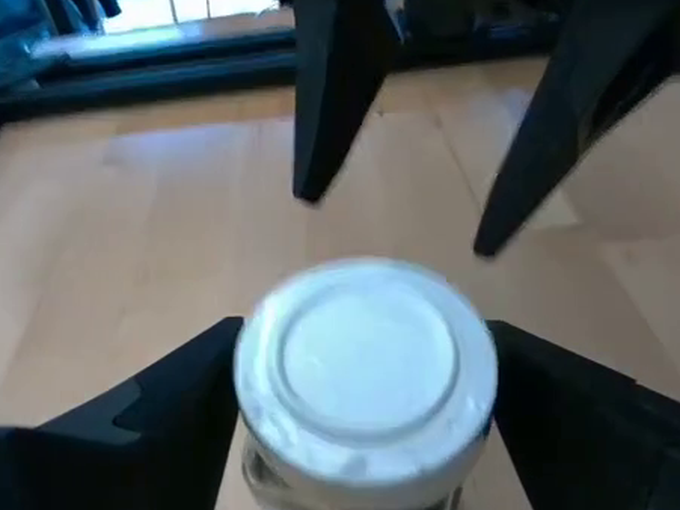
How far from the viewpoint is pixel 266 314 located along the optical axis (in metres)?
0.089

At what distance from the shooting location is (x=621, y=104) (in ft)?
0.404

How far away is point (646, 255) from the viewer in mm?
242

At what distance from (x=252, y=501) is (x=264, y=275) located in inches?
4.29

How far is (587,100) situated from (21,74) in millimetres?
449

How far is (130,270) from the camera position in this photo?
254 mm

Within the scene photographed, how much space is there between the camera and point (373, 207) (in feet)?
0.913

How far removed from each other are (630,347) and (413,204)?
125 mm

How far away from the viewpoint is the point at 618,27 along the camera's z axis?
0.110 meters

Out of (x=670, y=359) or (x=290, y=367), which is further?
(x=670, y=359)

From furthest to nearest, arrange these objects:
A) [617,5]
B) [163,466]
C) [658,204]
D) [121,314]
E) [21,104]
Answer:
[21,104] → [658,204] → [121,314] → [617,5] → [163,466]

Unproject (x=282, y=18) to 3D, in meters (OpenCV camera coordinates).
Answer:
(-0.056, -0.228, 0.469)

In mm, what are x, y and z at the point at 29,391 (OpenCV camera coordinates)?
(-138, 61, 205)

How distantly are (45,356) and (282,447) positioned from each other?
19.4 centimetres

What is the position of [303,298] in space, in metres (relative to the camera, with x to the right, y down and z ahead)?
(-0.007, 0.008, 0.091)

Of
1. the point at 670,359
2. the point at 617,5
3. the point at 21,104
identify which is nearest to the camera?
the point at 617,5

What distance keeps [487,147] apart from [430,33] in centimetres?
12.8

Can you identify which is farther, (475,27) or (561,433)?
(475,27)

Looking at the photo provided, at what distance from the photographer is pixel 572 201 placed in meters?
0.273

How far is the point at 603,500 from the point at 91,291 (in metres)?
0.242

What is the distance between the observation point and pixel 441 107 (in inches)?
13.77

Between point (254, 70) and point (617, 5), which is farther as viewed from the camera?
point (254, 70)

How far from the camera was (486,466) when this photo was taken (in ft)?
0.575
